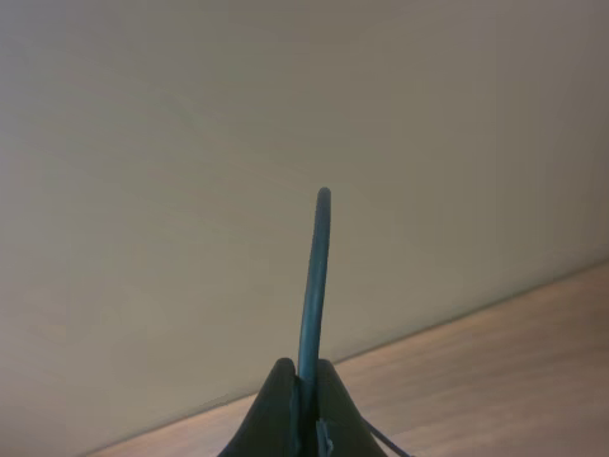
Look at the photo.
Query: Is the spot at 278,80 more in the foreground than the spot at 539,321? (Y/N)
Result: Y
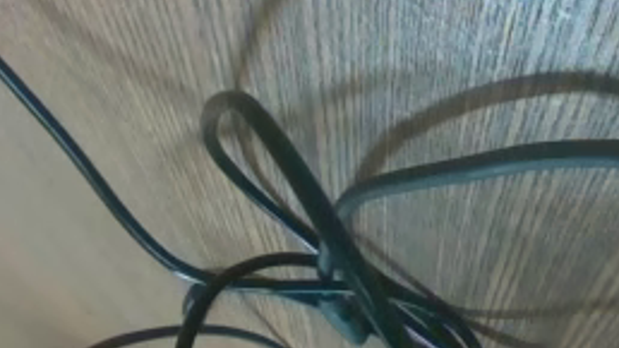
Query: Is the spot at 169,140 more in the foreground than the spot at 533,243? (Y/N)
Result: N
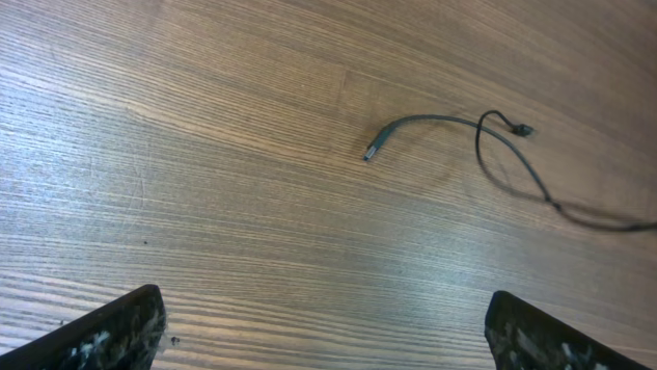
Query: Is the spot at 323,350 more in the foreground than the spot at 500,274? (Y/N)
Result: Y
